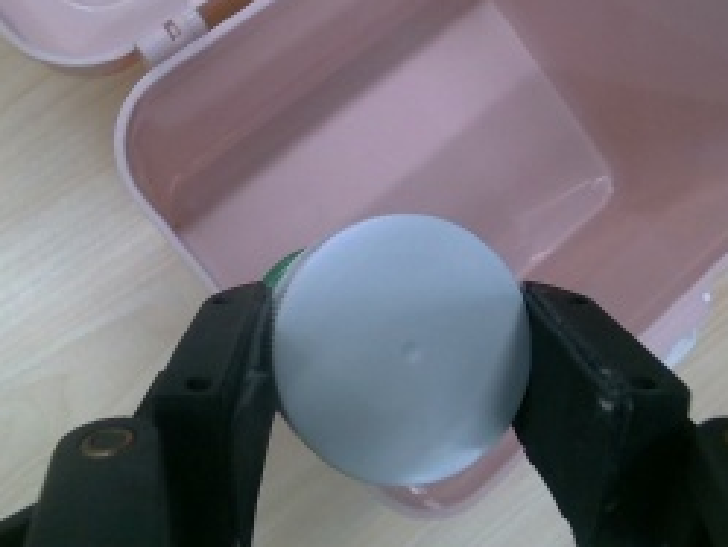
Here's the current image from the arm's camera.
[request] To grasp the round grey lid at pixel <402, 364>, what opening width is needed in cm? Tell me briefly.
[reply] The physical width of the round grey lid at pixel <402, 364> comes out to 3.8 cm.
